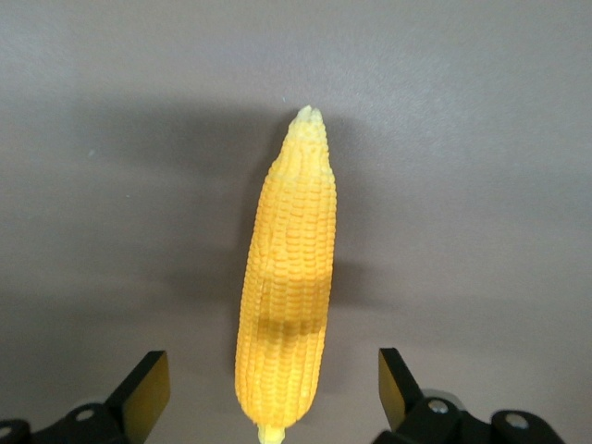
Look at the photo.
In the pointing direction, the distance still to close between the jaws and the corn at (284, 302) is 1.8 cm.
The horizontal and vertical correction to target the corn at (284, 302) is 0.4 cm to the right and 1.8 cm up.
